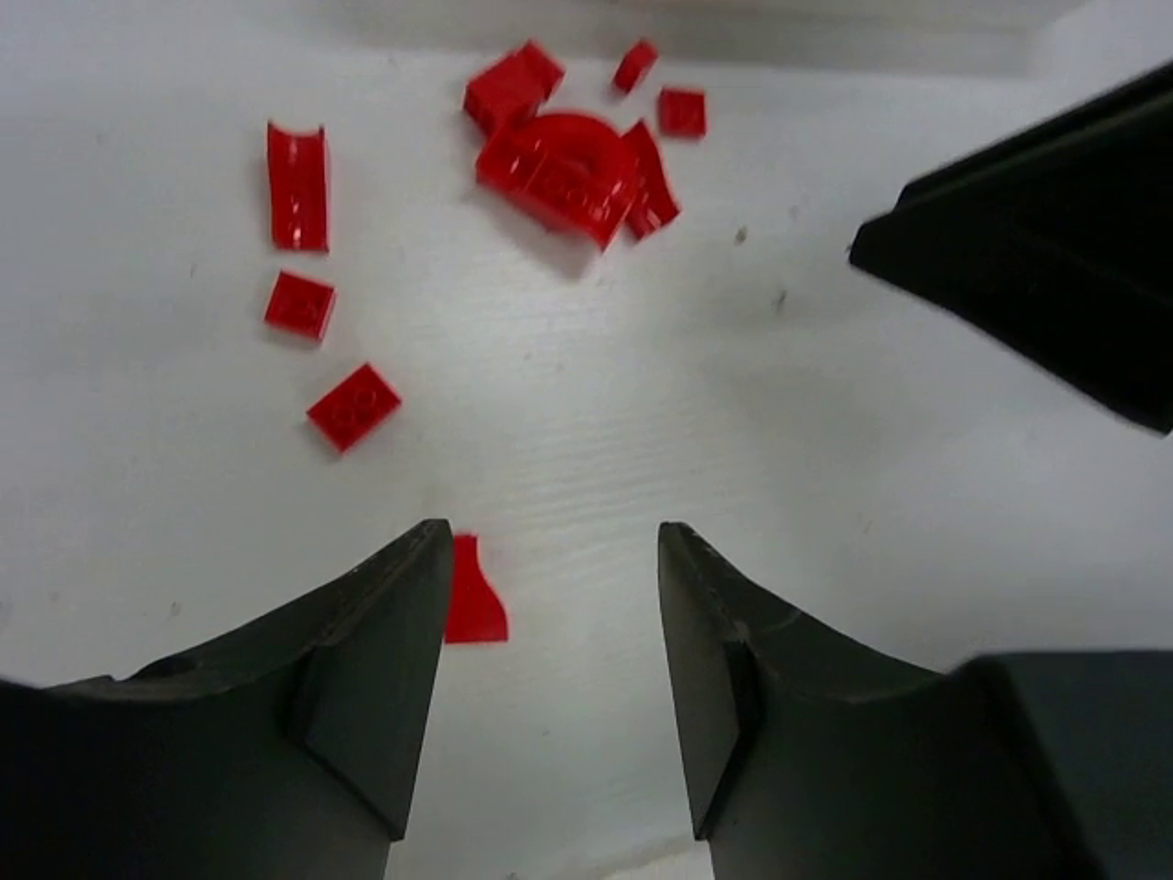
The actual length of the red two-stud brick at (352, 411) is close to 2 cm.
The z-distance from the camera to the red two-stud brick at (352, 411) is 21 cm.
